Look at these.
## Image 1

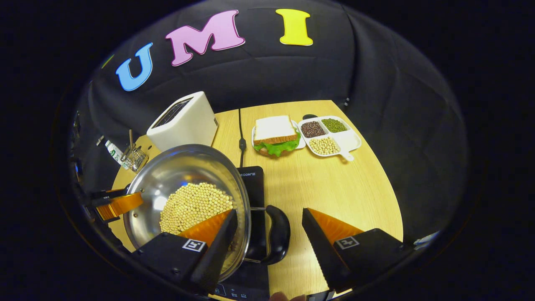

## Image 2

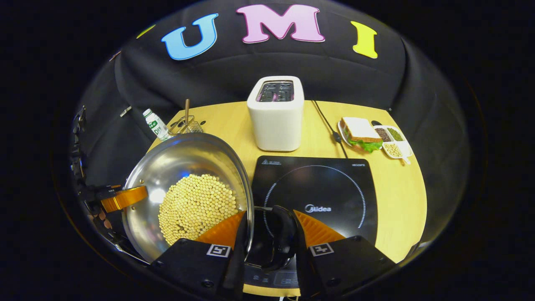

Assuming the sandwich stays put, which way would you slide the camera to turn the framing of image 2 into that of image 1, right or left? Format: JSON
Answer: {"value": "right"}
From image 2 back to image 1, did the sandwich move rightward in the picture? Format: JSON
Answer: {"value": "no"}
